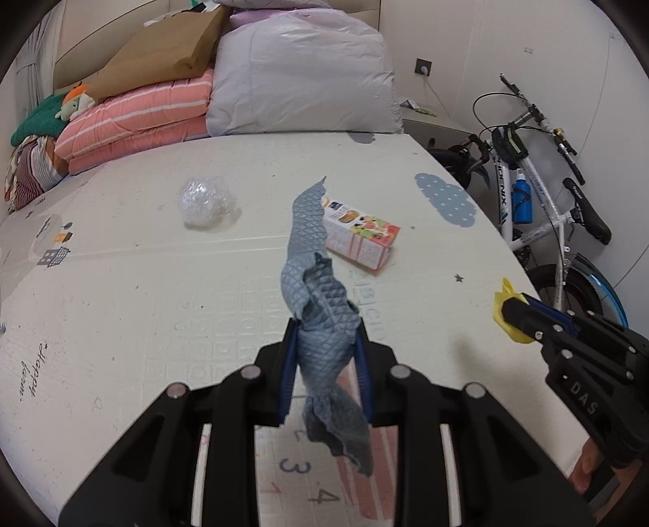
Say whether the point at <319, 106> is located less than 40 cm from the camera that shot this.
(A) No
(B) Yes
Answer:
(A)
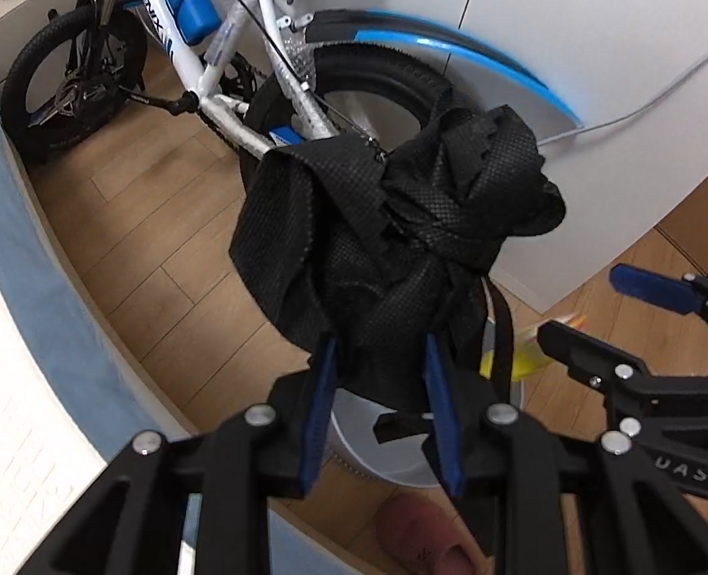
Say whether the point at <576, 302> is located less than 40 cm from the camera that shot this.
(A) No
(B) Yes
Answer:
(A)
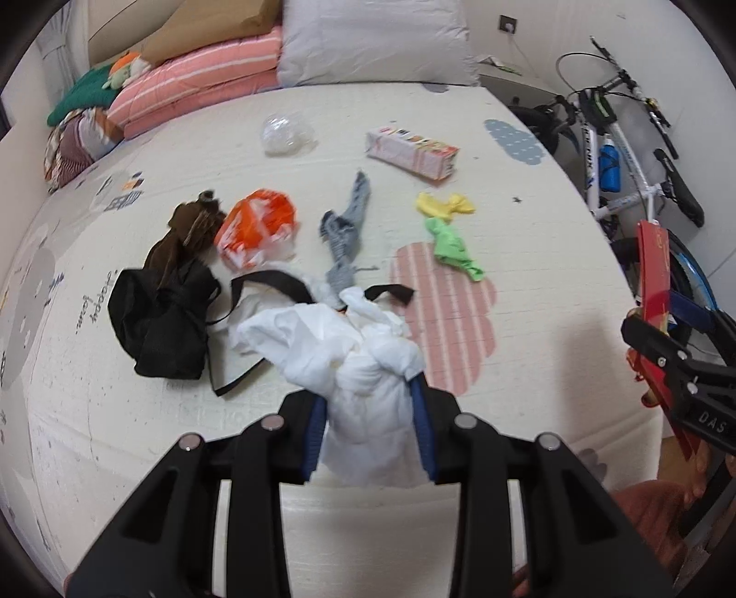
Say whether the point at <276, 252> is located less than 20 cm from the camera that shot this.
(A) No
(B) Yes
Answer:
(A)
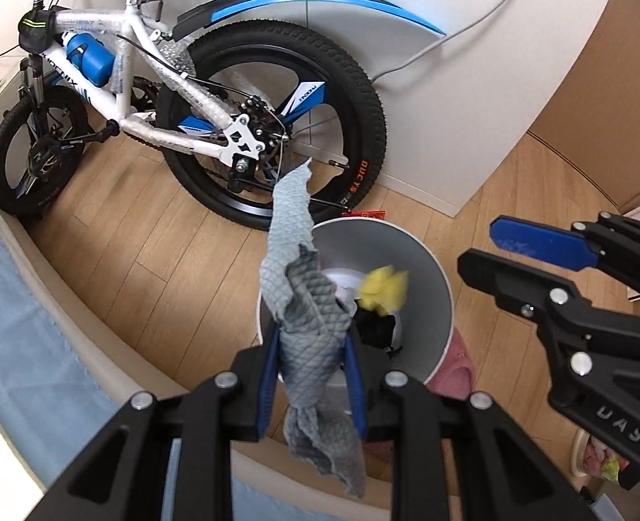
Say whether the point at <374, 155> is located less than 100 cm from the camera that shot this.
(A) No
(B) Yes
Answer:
(B)
